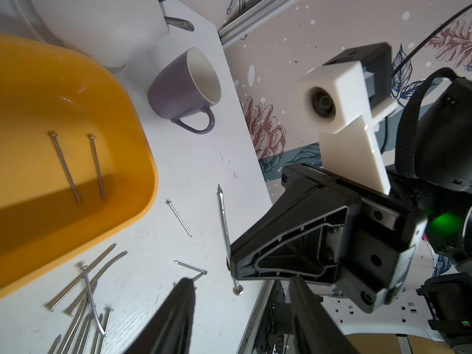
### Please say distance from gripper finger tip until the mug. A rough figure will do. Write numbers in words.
two hundred seventy-seven millimetres

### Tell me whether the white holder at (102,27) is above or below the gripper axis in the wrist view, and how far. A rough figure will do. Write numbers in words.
one hundred twenty-one millimetres up

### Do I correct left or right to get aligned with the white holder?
left

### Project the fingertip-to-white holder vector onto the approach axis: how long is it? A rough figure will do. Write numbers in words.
one hundred seventy-eight millimetres

